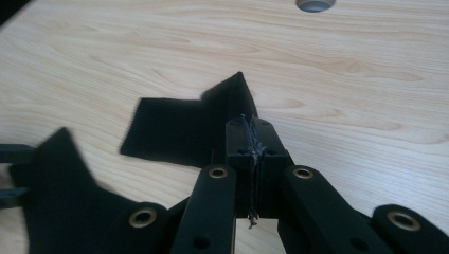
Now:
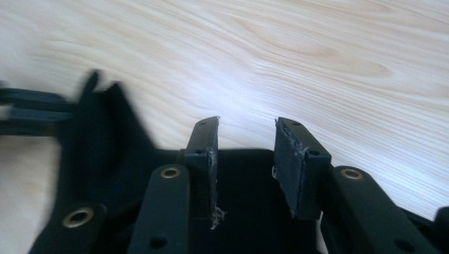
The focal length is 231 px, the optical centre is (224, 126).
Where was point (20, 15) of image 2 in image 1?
out of view
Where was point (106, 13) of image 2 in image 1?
[58, 76]
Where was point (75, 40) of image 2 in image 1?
[32, 100]
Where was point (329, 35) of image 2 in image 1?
[218, 73]
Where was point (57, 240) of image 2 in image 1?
on the gripper
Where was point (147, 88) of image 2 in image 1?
[87, 130]
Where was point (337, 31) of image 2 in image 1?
[223, 69]
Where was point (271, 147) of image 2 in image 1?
hidden
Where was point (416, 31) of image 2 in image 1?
[275, 63]
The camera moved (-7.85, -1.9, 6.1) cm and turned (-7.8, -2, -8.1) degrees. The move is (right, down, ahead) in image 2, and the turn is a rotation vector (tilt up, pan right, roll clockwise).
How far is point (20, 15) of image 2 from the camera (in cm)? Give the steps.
Same point in image 1: out of view, so can't triangulate
Depth by eye ≈ 29.2 cm
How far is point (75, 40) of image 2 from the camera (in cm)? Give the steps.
Same point in image 1: (32, 100)
Lens distortion: small
Without the rotation = (32, 100) rotated by (7.8, 2, 8.1) degrees = (47, 42)
Parallax in x = 47 - 75 = -28 px
Pixels from centre = 47 - 224 = -177 px
Depth = (focal length * move right - pixels from centre * move ahead) / parallax = (231 * (-7.85) - (-177) * 6.1) / (-28) = (-1813.35 - (-1079.7)) / (-28) = -733.65 / (-28) = 26.2 cm
